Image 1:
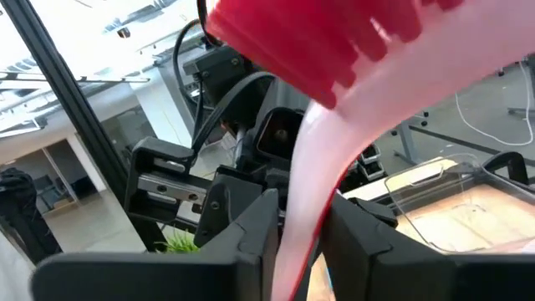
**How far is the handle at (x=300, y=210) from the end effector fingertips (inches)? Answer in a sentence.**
Distance from the claw tips to the handle at (x=300, y=210) is estimated at 0.9 inches.

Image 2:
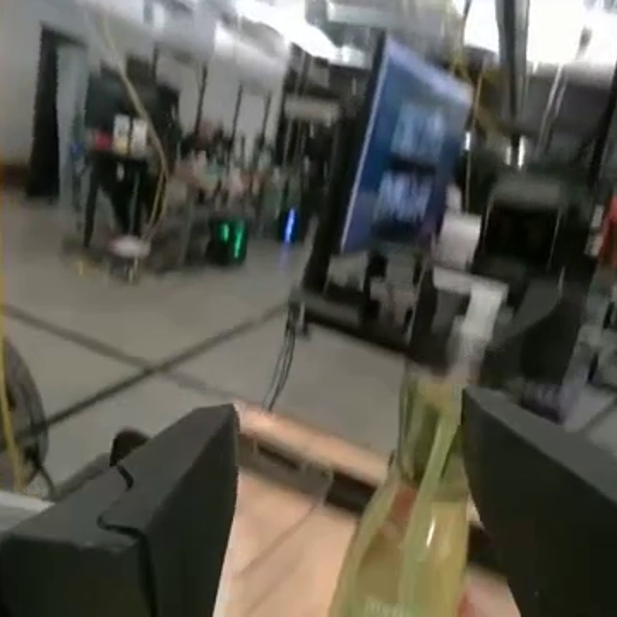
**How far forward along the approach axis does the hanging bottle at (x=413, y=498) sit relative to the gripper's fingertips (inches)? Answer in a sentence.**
To be level with the hanging bottle at (x=413, y=498), the gripper must still advance 5.6 inches.

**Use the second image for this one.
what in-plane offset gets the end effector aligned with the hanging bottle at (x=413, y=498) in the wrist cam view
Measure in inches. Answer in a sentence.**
Lining the jaws up with the hanging bottle at (x=413, y=498) requires a translation of 2.1 inches to the right and 5.3 inches down.

